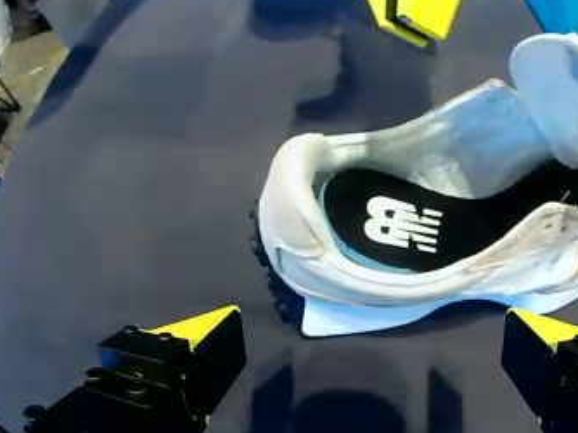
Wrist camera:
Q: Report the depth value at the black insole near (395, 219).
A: 17.3 centimeters or so.
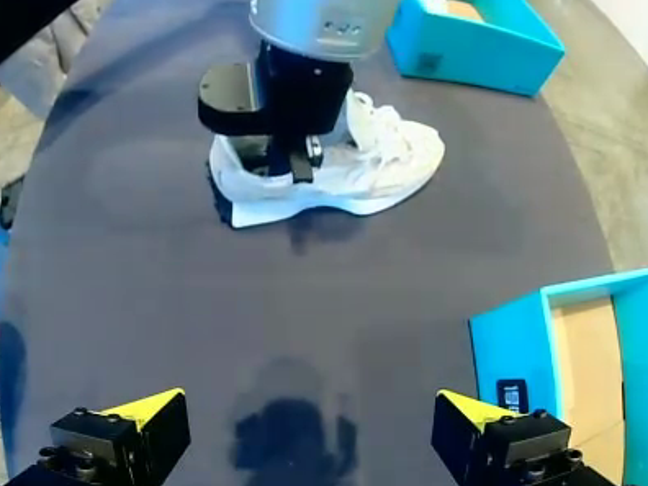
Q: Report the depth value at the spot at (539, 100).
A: 57.2 centimeters or so.
